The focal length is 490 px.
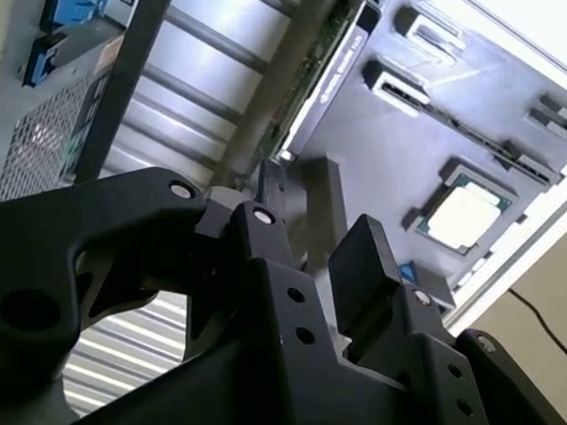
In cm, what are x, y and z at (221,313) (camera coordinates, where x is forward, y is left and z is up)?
(9.6, 1.2, -2.0)

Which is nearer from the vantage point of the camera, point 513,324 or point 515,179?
point 515,179

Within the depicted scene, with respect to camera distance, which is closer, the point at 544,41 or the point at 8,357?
the point at 8,357

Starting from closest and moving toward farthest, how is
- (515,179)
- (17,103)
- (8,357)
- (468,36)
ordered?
(8,357) < (17,103) < (468,36) < (515,179)

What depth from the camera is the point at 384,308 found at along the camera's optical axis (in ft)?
0.40

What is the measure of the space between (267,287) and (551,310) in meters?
1.66

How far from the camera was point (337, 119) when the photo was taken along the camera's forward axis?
0.33 m

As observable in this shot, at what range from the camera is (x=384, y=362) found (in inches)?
4.03

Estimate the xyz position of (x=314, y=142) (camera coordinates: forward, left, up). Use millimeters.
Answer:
(338, -21, 48)

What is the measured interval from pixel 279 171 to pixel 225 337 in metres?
0.07

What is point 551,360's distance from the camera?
5.215 ft

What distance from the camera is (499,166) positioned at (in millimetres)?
341

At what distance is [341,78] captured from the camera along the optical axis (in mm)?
244

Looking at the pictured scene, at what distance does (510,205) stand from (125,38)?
0.938 ft

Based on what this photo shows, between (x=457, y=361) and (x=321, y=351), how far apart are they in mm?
33

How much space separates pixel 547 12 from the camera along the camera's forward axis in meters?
0.30

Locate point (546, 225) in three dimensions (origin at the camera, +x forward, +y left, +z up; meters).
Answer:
(0.374, -0.206, -0.010)

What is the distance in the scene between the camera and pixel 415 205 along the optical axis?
359 mm

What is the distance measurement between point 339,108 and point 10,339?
0.941ft

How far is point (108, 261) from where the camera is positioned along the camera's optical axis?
0.09 metres

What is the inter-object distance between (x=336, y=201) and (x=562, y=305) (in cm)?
148.3

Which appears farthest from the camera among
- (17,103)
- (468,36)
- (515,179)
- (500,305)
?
(500,305)

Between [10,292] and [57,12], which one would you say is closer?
[10,292]
